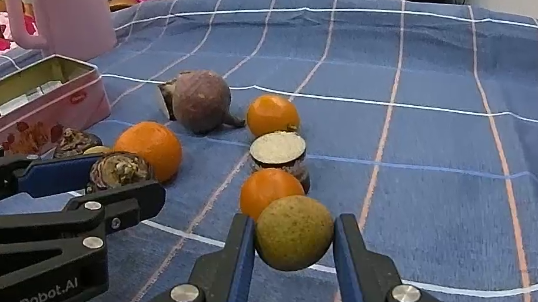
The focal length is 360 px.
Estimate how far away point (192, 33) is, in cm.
50.5
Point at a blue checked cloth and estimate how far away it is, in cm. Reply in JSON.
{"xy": [441, 128], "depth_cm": 26.7}
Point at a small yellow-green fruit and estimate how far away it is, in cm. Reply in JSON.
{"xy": [294, 226], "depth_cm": 10.9}
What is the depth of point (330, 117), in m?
0.29
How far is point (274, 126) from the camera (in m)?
0.25
